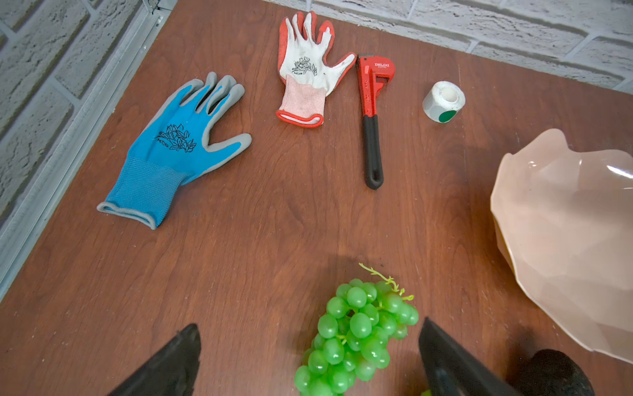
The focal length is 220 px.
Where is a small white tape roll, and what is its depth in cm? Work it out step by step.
Pixel: (443, 101)
Endpoints: (430, 90), (456, 113)
Size in the image = sqrt((456 - 430)**2 + (113 - 90)**2) = 35 px
Physical size ~ 5.1 cm
Distance = focal length * physical size / size in the image = 220 * 5.1 / 35 = 32.1 cm
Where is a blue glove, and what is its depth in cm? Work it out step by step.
Pixel: (178, 147)
Endpoints: (148, 123), (196, 178)
Size in the image = sqrt((196 - 148)**2 + (178 - 123)**2) = 73 px
Physical size ~ 8.9 cm
Distance = focal length * physical size / size in the image = 220 * 8.9 / 73 = 26.8 cm
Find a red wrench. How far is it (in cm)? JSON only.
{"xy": [372, 113], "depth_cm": 33.6}
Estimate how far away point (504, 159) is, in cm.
26.0
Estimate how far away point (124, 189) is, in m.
0.255
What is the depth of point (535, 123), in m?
0.383
